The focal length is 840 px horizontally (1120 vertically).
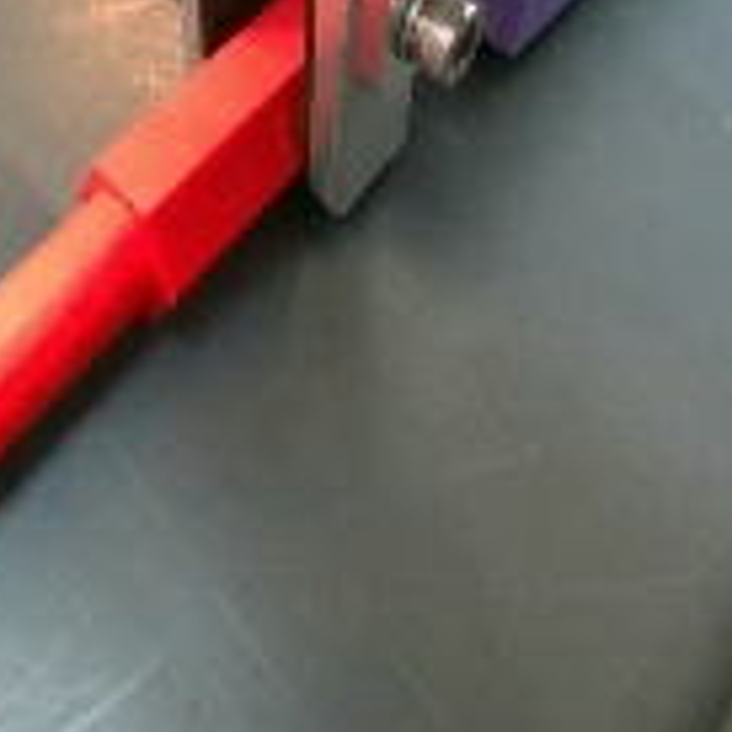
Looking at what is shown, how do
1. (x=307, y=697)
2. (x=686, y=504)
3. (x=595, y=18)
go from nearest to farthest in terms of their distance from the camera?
(x=307, y=697) < (x=686, y=504) < (x=595, y=18)

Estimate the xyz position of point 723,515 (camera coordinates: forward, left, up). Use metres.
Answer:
(0.134, -0.053, -0.016)

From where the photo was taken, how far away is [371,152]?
0.476ft

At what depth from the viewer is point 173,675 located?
0.111m

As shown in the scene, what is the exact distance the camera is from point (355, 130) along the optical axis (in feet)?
0.463

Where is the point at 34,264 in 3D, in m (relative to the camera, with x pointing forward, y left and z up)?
(0.128, 0.053, 0.012)

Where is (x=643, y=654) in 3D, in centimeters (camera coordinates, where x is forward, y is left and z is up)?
(12.3, -3.7, -2.9)

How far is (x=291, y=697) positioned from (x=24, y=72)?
0.101 meters

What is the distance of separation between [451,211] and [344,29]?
3.6 cm

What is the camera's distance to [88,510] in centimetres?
11.8

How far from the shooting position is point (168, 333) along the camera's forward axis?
0.432ft

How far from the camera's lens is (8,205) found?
13.7 cm

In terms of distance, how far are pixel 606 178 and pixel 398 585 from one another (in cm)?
7.4

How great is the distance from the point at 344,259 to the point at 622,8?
0.268 feet

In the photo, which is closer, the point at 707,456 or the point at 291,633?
the point at 291,633

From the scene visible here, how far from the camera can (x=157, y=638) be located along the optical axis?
11.2 cm

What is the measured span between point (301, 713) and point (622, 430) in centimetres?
6.1

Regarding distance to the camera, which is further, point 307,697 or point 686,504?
point 686,504

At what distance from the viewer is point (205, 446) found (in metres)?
0.125

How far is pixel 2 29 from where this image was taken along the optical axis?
15.4 cm

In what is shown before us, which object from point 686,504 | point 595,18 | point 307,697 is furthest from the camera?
point 595,18

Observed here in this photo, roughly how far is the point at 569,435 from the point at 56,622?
7.9cm
